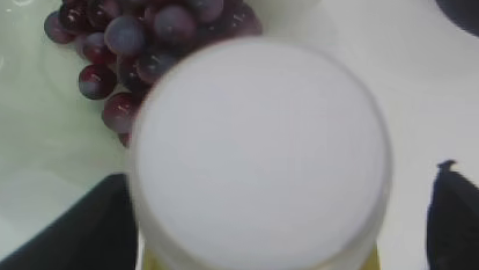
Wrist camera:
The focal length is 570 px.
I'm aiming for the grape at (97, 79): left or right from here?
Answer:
left
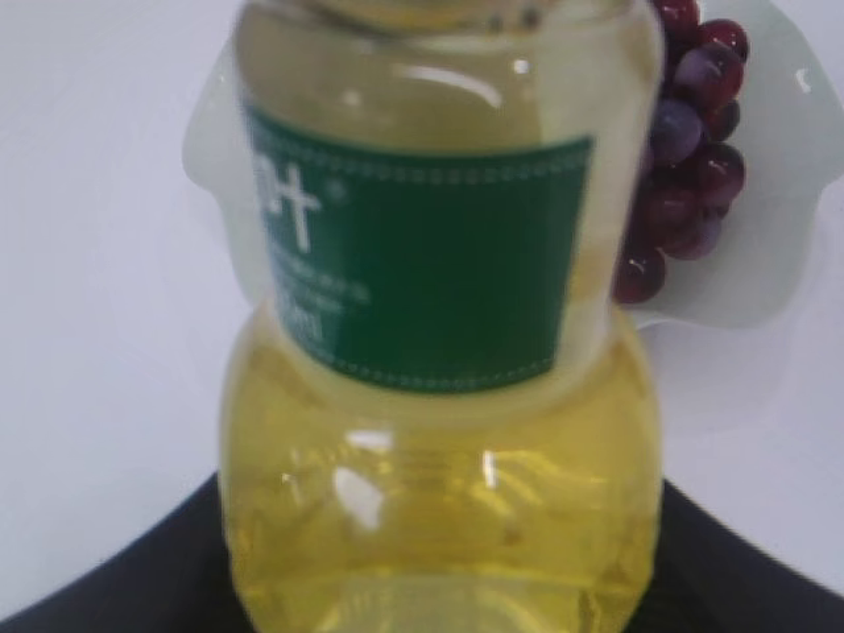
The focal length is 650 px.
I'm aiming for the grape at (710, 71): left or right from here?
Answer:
right
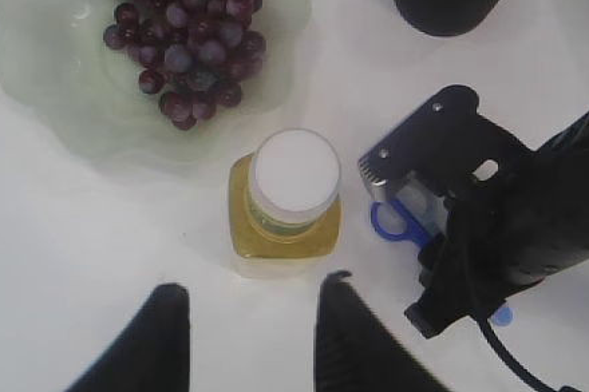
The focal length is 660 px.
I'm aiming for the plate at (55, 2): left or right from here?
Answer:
left
